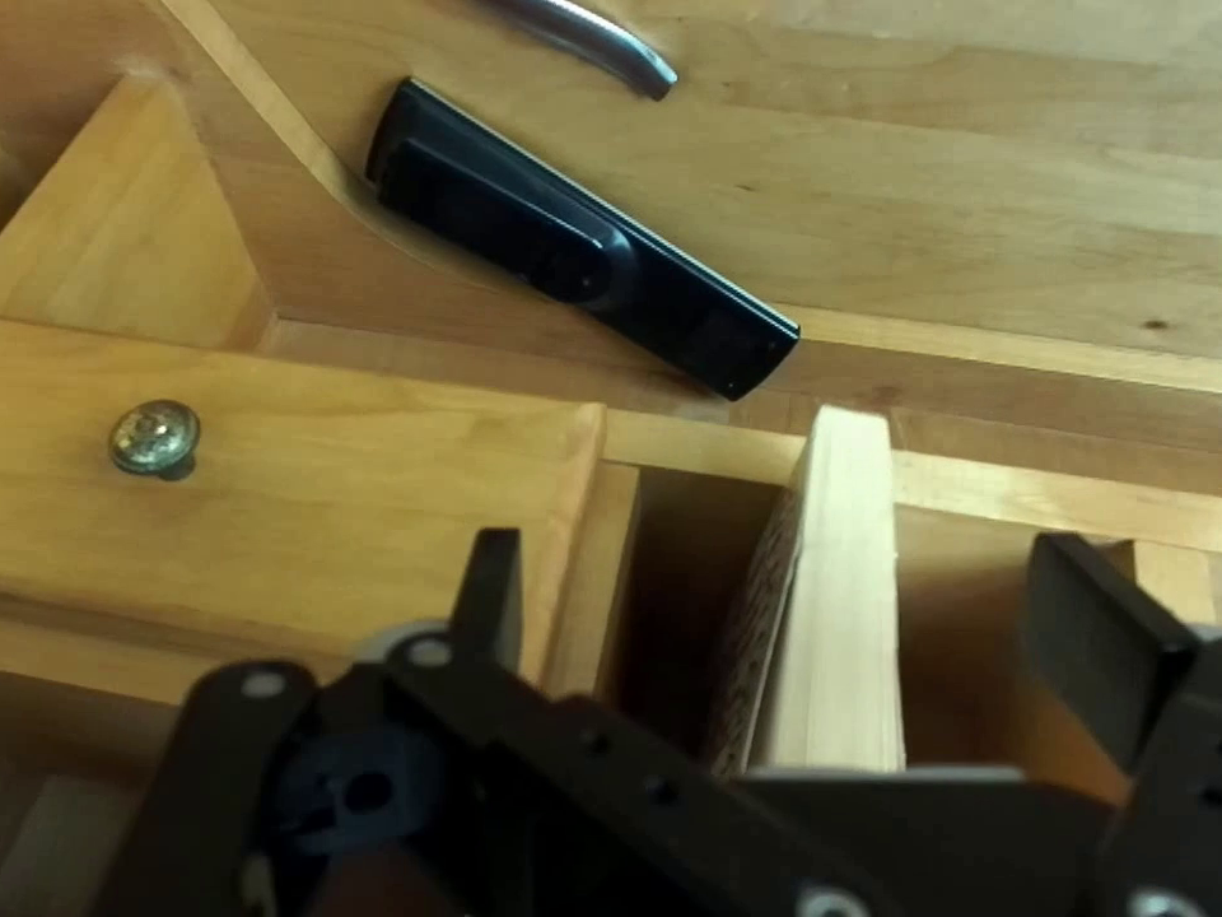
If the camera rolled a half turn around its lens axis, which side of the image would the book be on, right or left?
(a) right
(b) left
b
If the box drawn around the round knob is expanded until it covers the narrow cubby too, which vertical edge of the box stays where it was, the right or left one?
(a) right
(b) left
b
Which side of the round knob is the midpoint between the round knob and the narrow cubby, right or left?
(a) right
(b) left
a
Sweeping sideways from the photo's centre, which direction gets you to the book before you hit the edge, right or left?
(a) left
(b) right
b
